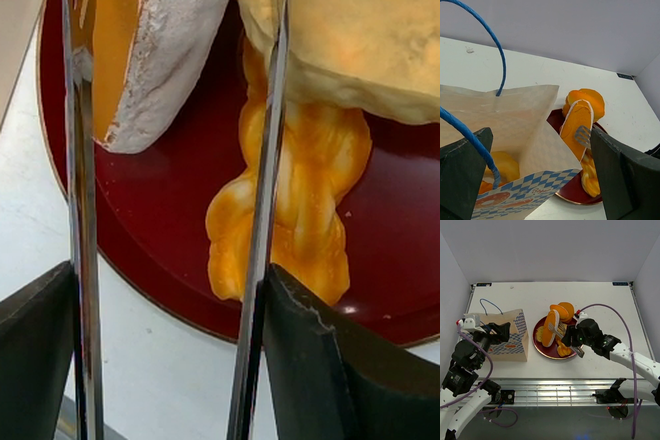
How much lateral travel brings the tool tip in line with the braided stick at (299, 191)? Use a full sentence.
The side-to-side move that centers the gripper on the braided stick at (299, 191) is 55 millimeters right.
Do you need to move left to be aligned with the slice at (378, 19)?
no
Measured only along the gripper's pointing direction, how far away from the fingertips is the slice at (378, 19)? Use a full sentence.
The approach-axis offset between the TCP and the slice at (378, 19) is 82 millimeters.
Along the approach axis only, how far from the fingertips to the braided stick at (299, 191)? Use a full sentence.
Along the tool axis, the braided stick at (299, 191) sits beyond the tool tip by 80 millimeters.
